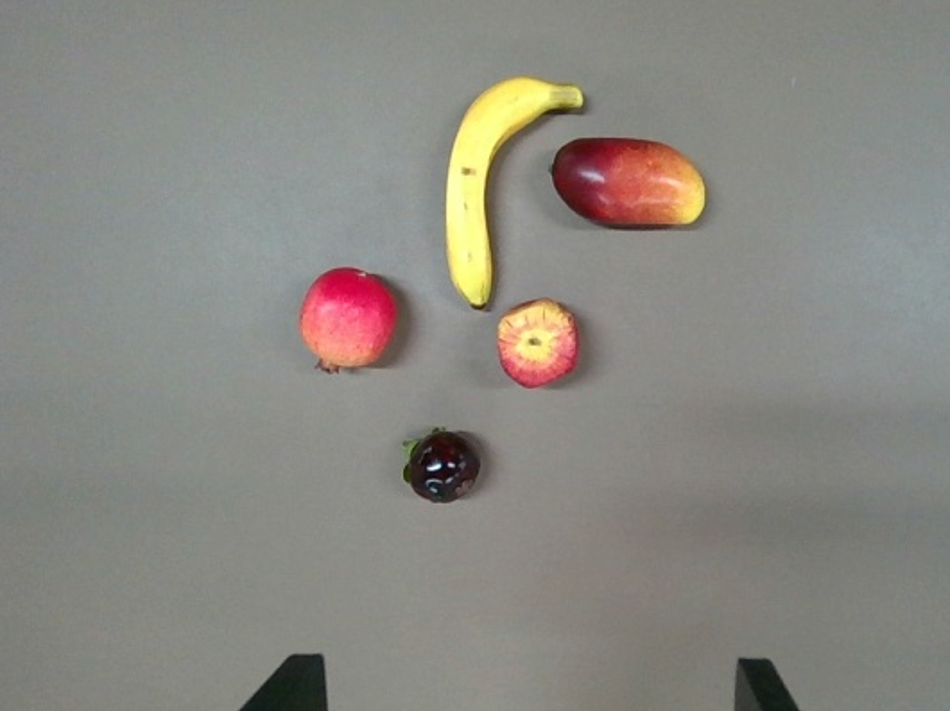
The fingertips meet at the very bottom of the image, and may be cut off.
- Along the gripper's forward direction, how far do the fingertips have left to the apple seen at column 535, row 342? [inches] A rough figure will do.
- 15 inches
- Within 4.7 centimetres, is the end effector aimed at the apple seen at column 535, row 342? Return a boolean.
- false
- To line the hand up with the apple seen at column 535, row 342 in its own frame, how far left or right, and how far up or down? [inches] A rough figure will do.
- 1 inch to the left and 4 inches up
